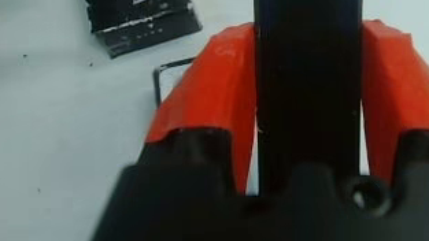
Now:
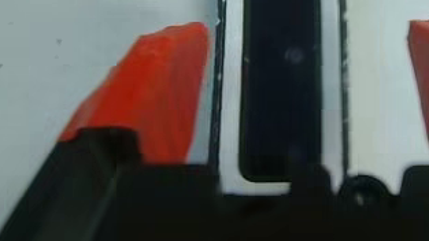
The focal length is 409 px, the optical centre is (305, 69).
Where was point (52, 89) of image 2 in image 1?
[38, 227]
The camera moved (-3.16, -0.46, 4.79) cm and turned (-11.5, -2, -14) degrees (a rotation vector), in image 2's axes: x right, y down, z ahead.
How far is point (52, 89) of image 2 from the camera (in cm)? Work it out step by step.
Match in image 1: (38, 227)
Lens distortion: small
Corrected for the turn = (38, 227) rotated by (11.5, 2, 14) degrees = (49, 75)
Disparity in y = 75 - 89 = -14 px
Pixels from centre = 75 - 69 = 6 px
Depth = (focal length · move down - pixels from centre · move ahead) / disparity = (409 · (-0.46) - 6 · 4.79) / (-14) = (-188.14 - 28.74) / (-14) = -216.88 / (-14) = 15.5 cm
